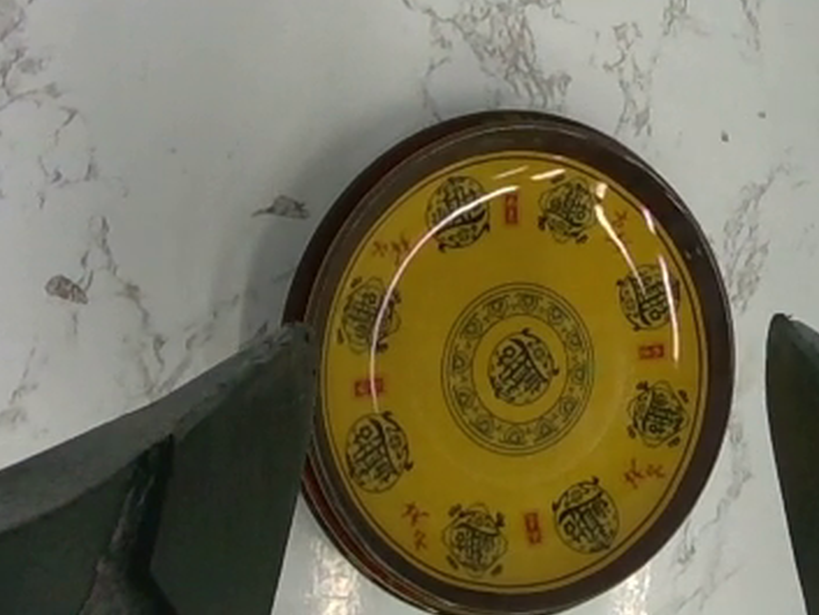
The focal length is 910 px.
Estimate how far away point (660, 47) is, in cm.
34.5
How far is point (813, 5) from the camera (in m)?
0.387
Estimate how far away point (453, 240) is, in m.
0.284
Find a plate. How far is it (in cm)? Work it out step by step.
Position in the image: (511, 293)
Edges: (486, 113), (543, 614)
Apparent size = √((543 - 486)² + (614 - 113)²) = 504 px
True size ≈ 15.6 cm
Distance from the camera = focal length × true size / apparent size = 910 × 15.6 / 504 = 28.2 cm
